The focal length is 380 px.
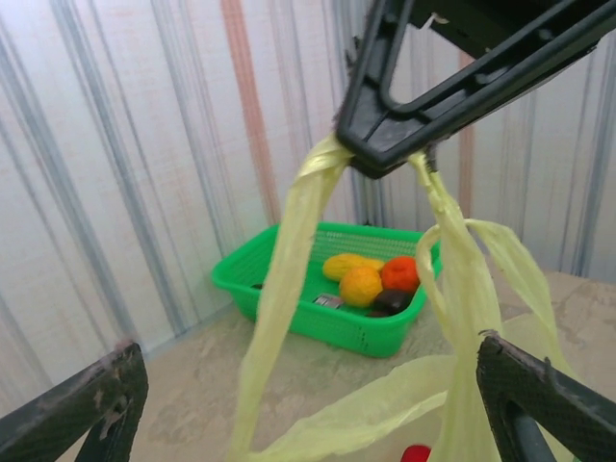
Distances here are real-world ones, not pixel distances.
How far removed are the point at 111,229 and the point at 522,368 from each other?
62.4 centimetres

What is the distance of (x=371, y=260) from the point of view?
70.8cm

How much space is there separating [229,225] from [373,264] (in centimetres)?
28.9

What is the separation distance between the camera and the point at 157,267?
655mm

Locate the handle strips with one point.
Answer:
[289, 289]

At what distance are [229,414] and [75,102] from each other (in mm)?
484

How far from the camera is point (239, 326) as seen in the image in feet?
2.21

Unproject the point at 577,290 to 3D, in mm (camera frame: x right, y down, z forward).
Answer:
(457, 103, 621)

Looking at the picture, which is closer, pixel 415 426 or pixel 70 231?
pixel 415 426

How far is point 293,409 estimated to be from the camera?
1.623 feet

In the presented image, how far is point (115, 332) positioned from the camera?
624 mm

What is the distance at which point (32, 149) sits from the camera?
503mm

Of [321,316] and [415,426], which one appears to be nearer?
[415,426]

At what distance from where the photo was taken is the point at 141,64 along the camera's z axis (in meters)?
0.58

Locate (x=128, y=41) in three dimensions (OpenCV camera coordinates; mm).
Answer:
(-264, -281, 559)

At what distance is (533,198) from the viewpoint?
719 millimetres

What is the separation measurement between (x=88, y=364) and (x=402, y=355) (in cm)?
49.8

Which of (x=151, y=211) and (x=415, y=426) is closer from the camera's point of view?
(x=415, y=426)
